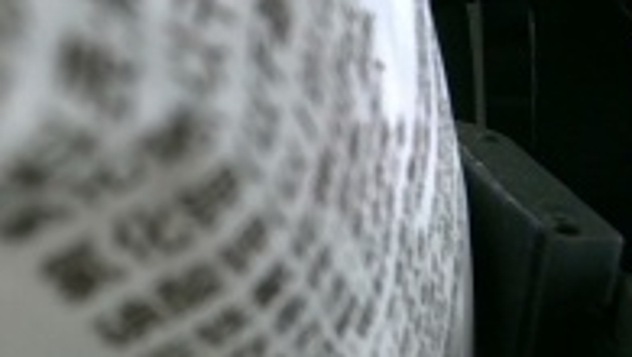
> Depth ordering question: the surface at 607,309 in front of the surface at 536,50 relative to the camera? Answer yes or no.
yes
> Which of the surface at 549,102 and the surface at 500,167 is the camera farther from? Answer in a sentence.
Of the surface at 549,102 and the surface at 500,167, the one sitting further away is the surface at 549,102.
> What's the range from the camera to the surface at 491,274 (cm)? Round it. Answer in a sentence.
From where the picture was taken, the surface at 491,274 is about 10 cm away.
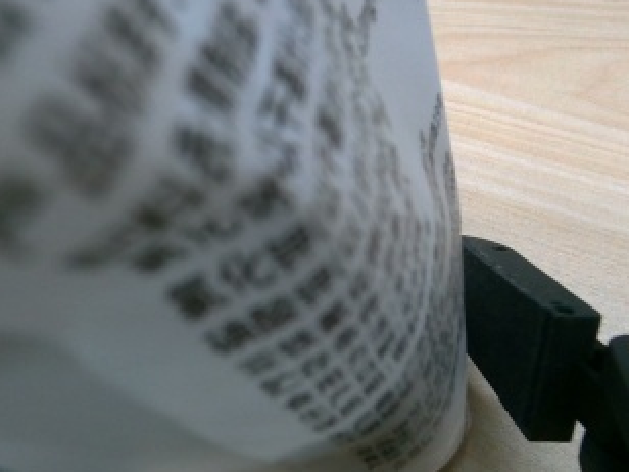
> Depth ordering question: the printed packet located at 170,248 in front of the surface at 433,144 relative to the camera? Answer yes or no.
yes
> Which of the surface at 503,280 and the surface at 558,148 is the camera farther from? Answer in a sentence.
Of the surface at 503,280 and the surface at 558,148, the one sitting further away is the surface at 558,148.
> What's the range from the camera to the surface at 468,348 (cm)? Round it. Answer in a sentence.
From where the picture was taken, the surface at 468,348 is about 9 cm away.
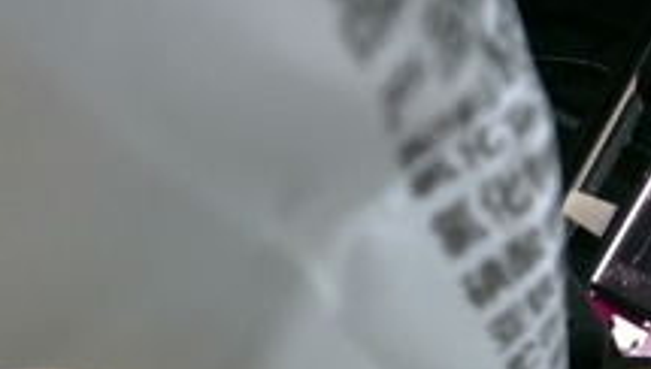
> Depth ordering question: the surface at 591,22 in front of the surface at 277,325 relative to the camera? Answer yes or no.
no
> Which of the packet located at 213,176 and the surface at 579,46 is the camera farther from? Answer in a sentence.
Of the packet located at 213,176 and the surface at 579,46, the one sitting further away is the surface at 579,46.
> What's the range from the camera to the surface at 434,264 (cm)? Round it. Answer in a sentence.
From where the picture was taken, the surface at 434,264 is about 5 cm away.
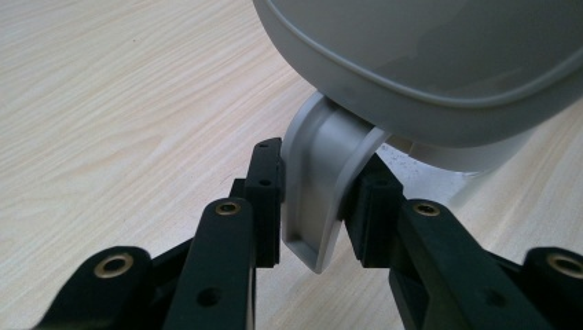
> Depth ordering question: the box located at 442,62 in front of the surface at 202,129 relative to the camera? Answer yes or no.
yes
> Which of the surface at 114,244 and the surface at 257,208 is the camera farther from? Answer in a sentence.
Of the surface at 114,244 and the surface at 257,208, the one sitting further away is the surface at 114,244.
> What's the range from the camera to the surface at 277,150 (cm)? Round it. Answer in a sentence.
From where the picture was taken, the surface at 277,150 is about 10 cm away.
